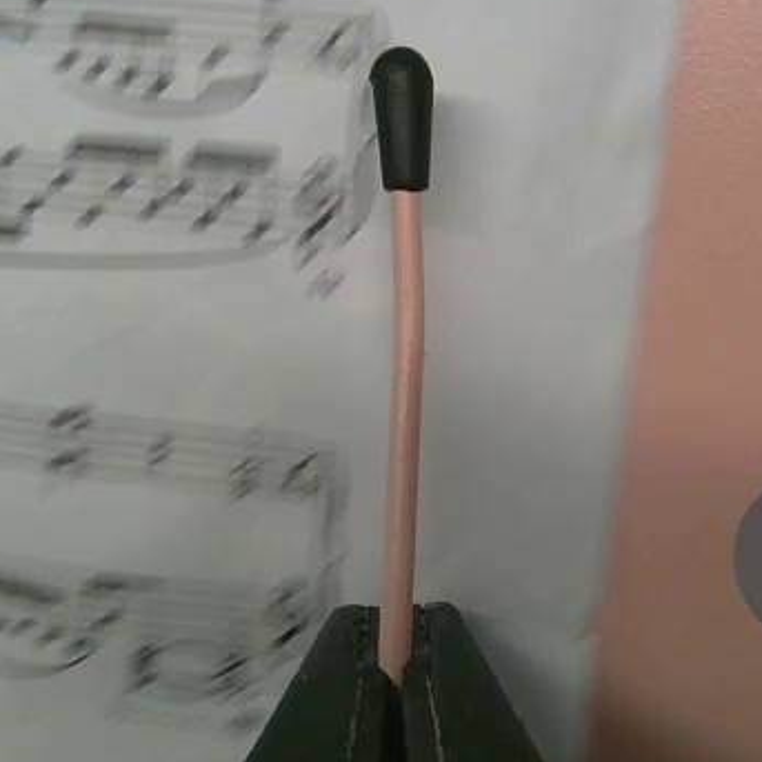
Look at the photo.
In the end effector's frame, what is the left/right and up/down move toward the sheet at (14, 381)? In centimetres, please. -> Move the gripper 4.4cm to the left and 2.5cm up.
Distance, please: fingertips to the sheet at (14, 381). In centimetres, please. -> Close to 5.3cm.
